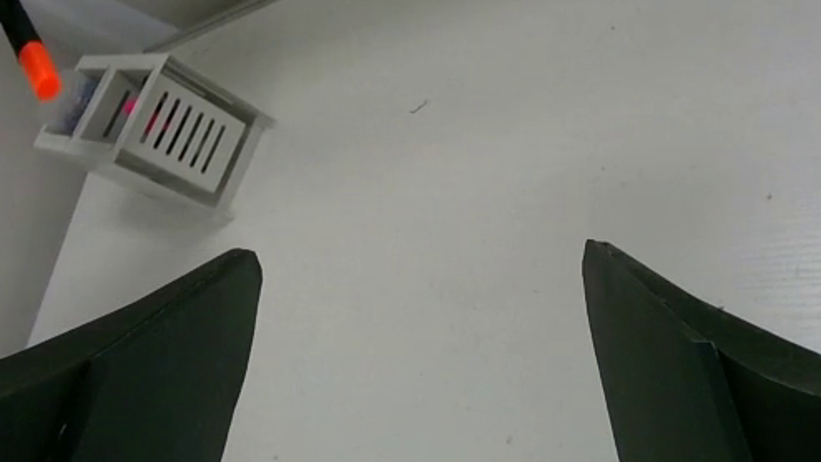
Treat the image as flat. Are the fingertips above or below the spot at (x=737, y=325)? Above.
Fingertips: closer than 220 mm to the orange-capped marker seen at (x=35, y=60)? No.
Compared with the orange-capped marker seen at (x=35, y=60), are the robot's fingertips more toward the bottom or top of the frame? Bottom.
